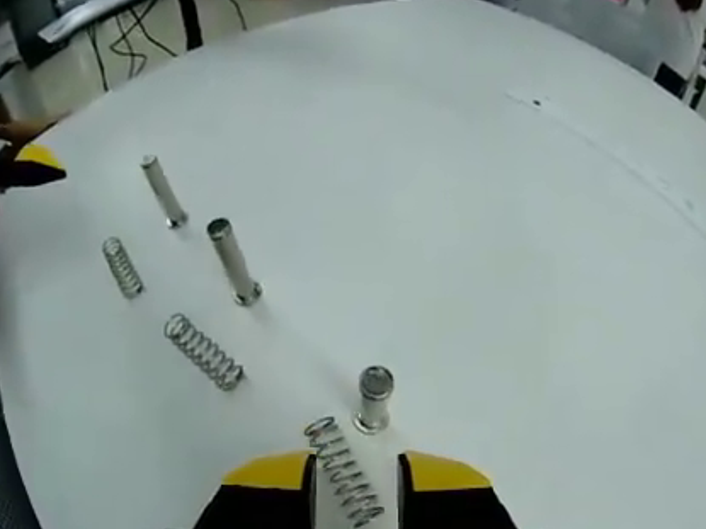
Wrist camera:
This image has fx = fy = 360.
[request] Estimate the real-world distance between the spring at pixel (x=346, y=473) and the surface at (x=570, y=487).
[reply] 0.115 meters
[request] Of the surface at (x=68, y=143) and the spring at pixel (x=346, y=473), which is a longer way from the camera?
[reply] the surface at (x=68, y=143)
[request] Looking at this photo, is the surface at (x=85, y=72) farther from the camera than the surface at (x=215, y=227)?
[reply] yes
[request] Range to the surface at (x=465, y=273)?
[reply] 0.211 meters
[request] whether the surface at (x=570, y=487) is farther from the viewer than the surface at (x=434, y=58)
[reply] no
